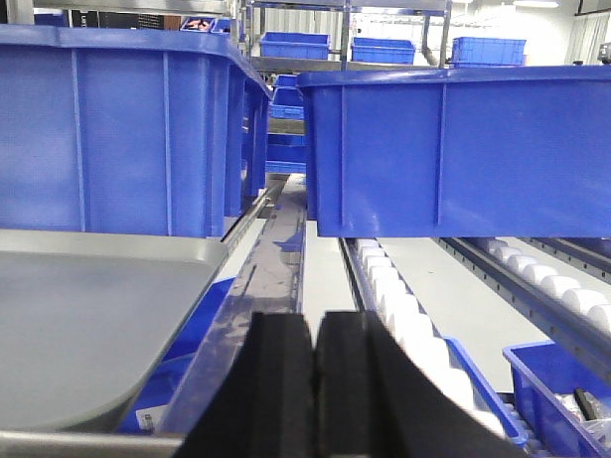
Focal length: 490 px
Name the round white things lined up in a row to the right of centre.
Roller wheels
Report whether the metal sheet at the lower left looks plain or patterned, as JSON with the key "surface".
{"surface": "plain"}
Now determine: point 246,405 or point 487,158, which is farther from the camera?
point 487,158
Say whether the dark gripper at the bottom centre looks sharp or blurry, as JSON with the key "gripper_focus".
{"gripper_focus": "blurry"}
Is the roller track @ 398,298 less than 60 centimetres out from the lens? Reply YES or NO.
YES
